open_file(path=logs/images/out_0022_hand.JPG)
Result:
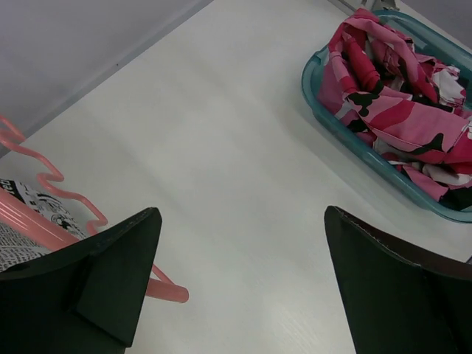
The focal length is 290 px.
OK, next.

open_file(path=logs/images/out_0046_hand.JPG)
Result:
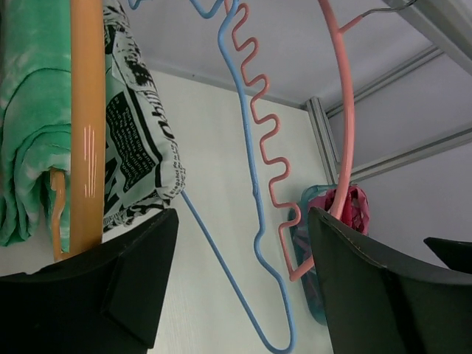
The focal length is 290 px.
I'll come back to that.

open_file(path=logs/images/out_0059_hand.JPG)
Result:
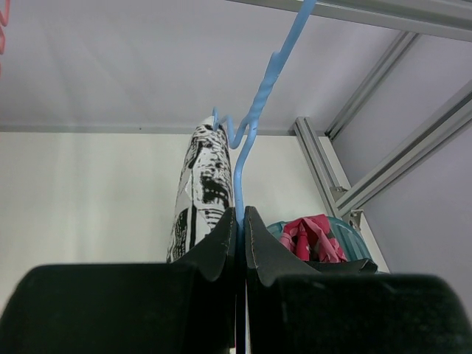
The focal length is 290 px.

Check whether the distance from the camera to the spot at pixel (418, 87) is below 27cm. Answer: nope
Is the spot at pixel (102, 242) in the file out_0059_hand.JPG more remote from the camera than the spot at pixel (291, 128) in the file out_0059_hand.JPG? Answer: nope
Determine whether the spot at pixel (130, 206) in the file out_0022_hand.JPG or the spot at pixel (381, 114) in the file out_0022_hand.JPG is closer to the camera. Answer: the spot at pixel (381, 114) in the file out_0022_hand.JPG
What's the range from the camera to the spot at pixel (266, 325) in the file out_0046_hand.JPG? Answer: Estimated at 61.2cm.
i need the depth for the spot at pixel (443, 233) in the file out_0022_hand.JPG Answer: The depth is 47.2cm.
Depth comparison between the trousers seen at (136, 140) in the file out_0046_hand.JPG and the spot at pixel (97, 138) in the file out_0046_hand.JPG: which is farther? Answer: The trousers seen at (136, 140) in the file out_0046_hand.JPG is deeper.
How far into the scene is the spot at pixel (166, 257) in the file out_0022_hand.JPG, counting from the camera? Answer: Its depth is about 49.1cm.
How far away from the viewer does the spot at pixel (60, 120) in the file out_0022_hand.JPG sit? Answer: Roughly 58.1cm from the viewpoint.
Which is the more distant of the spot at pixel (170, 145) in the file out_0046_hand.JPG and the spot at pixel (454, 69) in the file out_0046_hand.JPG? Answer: Probably the spot at pixel (454, 69) in the file out_0046_hand.JPG.
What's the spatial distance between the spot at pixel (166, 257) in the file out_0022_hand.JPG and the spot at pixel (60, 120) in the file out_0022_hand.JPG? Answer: About 36.0cm.
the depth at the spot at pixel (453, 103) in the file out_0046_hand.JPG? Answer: I'd estimate 78.3cm.
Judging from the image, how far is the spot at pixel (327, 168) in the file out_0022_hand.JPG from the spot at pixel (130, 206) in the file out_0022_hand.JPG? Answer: I'd say 36.0cm.
